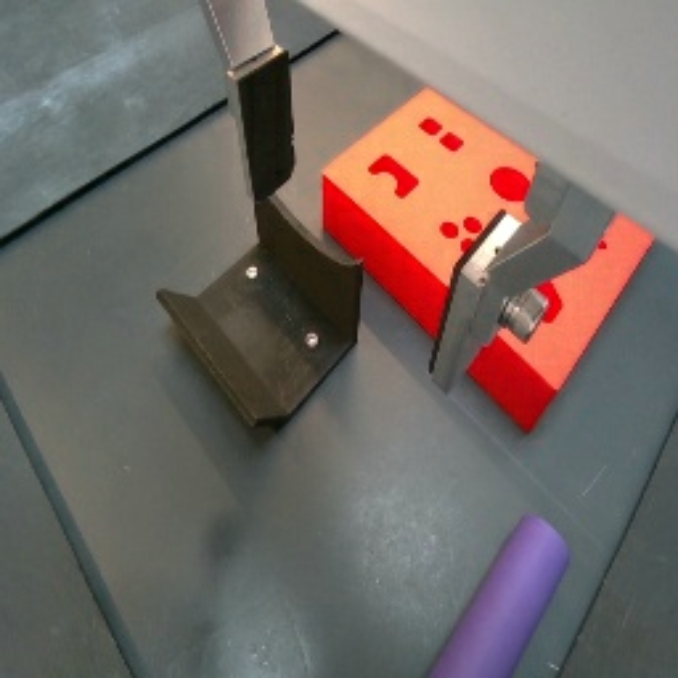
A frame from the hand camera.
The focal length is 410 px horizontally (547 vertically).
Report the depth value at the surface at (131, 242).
39.1cm
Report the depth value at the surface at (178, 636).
24.9cm
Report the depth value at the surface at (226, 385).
28.4cm
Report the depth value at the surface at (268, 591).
26.1cm
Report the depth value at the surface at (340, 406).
31.9cm
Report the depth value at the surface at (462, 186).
35.6cm
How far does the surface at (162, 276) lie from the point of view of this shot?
37.3cm
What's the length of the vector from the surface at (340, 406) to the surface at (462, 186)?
17.8cm
